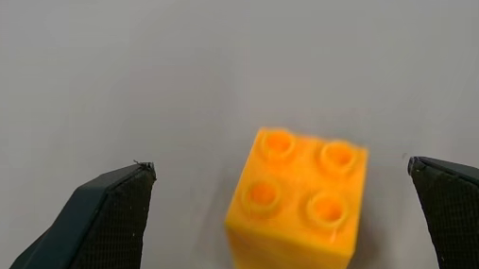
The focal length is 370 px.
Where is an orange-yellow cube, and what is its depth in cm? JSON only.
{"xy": [298, 210], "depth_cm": 10.3}
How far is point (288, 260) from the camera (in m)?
0.107
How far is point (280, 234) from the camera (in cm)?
10.0
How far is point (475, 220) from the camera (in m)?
0.073
